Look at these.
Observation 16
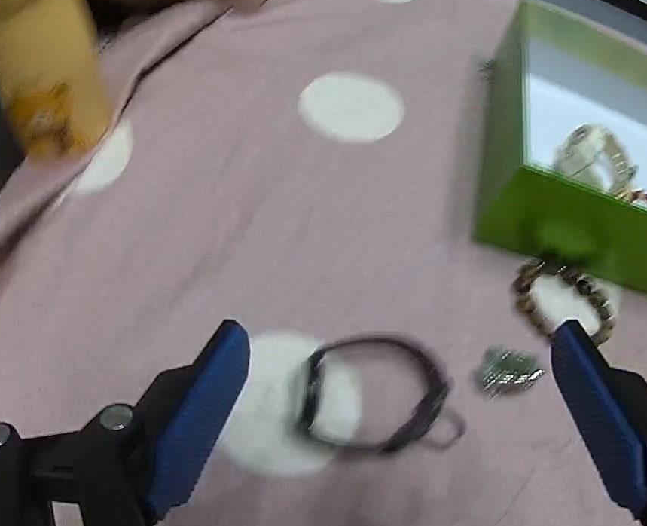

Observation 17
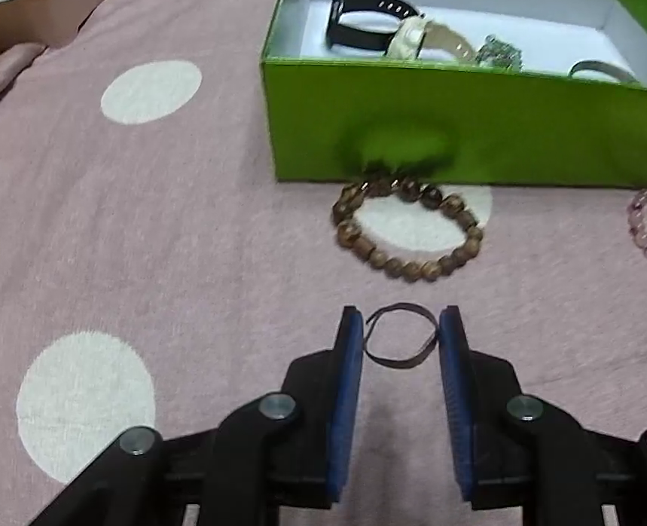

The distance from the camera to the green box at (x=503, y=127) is 195 millimetres.
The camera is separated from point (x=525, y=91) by 175 millimetres.
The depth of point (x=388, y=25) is 320 millimetres.
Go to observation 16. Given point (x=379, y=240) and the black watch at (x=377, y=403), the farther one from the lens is point (x=379, y=240).
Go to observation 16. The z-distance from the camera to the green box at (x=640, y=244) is 223 millimetres.
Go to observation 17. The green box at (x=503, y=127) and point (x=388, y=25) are 177 millimetres apart.
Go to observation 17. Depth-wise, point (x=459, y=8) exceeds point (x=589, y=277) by 133 millimetres.
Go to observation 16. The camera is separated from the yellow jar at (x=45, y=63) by 203 millimetres.
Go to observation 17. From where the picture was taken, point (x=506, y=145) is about 205 millimetres away.
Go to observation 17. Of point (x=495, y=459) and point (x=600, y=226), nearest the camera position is point (x=495, y=459).
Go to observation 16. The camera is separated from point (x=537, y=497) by 198 millimetres.
